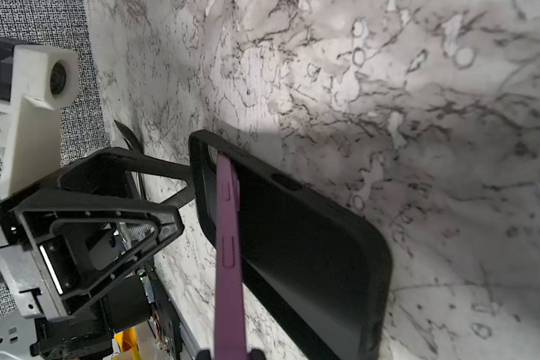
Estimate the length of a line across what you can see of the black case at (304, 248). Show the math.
Physical size ≈ 13.6 cm
Opposite edges: (204, 130), (380, 338)
Apparent size = √((380 - 204)² + (338 - 130)²) = 272 px
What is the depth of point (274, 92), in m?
0.158
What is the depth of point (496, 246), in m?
0.087
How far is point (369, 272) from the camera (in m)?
0.117
